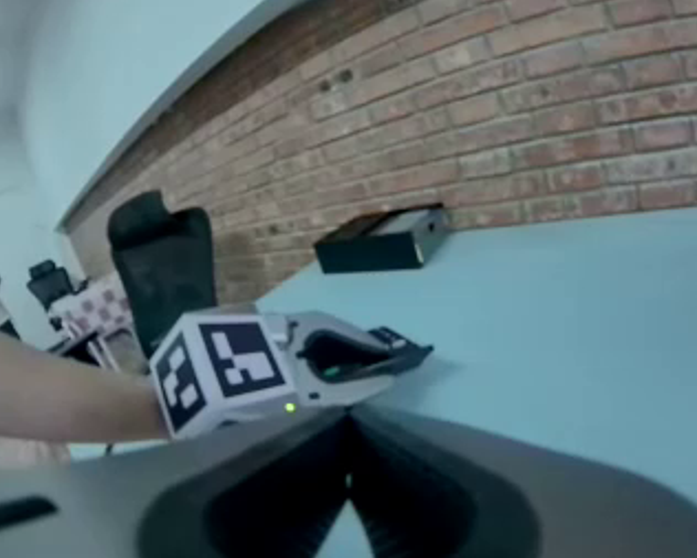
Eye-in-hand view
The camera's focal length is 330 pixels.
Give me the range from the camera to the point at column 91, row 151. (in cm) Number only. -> 146.7
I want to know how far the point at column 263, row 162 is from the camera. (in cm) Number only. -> 98.2
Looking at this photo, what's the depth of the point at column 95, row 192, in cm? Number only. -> 204.6
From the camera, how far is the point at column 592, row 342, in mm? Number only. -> 299
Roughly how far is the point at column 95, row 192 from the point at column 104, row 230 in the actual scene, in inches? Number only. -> 12.0
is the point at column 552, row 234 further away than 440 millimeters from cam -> yep
